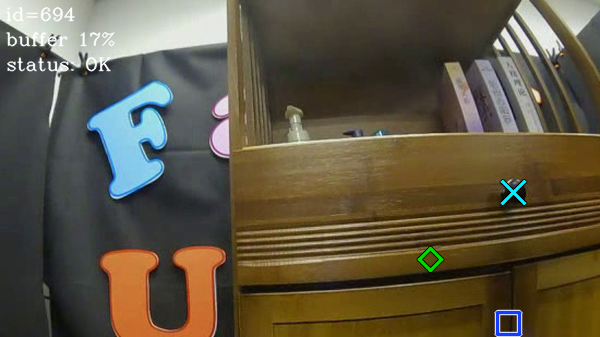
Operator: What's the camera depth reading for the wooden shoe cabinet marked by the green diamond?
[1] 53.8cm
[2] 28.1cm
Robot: [2]
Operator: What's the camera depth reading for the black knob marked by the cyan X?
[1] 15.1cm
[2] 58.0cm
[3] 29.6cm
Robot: [3]
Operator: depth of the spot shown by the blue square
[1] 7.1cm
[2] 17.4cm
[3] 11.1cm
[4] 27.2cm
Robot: [4]
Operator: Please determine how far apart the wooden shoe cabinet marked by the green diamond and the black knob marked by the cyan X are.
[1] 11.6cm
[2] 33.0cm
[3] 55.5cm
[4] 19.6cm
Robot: [1]
